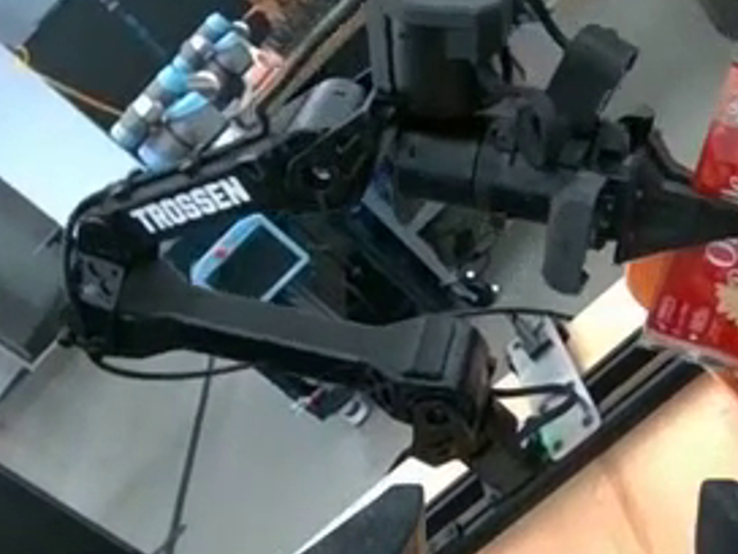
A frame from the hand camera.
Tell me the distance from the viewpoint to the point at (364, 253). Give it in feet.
9.2 feet
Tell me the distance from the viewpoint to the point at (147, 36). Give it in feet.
14.7 feet
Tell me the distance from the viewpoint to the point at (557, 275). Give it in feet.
1.4 feet
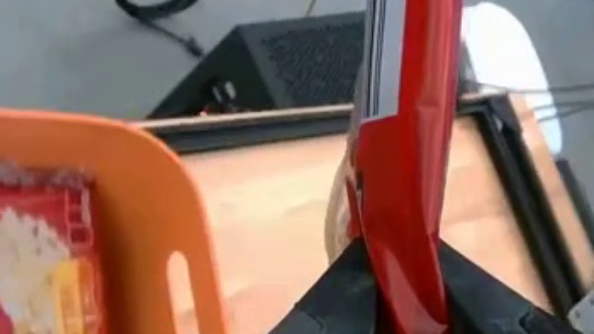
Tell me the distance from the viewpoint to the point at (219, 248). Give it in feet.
1.4 feet
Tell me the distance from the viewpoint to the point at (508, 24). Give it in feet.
4.7 feet
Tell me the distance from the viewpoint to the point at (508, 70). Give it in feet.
4.4 feet
